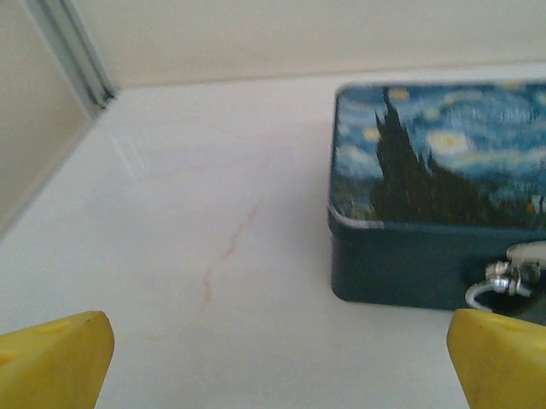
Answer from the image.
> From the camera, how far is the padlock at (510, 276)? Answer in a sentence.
In this image, the depth of the padlock at (510, 276) is roughly 153 mm.
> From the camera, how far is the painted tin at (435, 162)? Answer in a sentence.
In this image, the depth of the painted tin at (435, 162) is roughly 168 mm.
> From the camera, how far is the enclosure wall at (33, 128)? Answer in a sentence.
In this image, the depth of the enclosure wall at (33, 128) is roughly 375 mm.
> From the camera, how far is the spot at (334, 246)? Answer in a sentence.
In this image, the depth of the spot at (334, 246) is roughly 169 mm.
